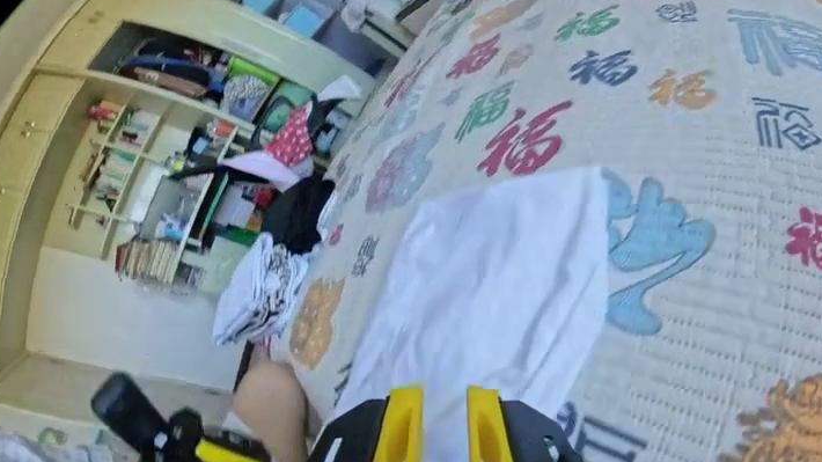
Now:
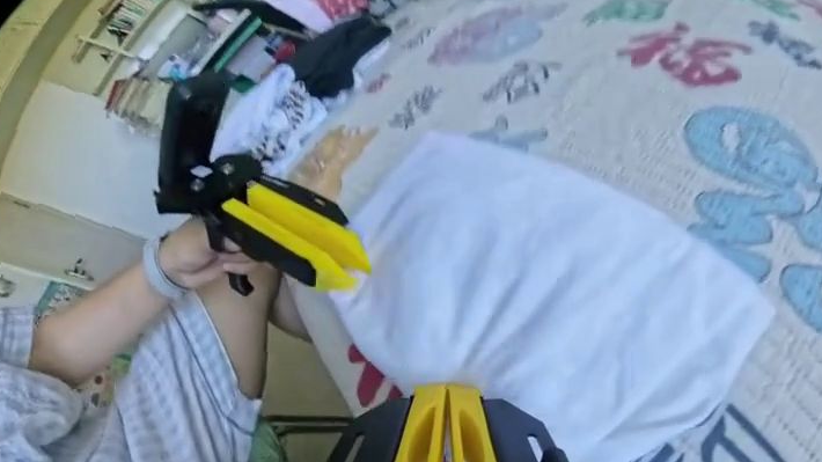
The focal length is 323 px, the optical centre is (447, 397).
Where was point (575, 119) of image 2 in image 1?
[460, 243]
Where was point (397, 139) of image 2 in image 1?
[359, 286]
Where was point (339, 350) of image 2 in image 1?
hidden
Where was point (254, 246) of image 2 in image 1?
moved
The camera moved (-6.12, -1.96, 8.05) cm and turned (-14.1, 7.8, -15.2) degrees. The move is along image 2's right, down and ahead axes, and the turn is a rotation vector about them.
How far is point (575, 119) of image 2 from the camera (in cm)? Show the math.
In image 1: (460, 243)
Lens distortion: too large to triangulate
Depth by eye ≈ 15.4 cm
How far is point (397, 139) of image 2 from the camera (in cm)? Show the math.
In image 1: (359, 286)
Lens distortion: too large to triangulate
Depth by eye ≈ 24.6 cm
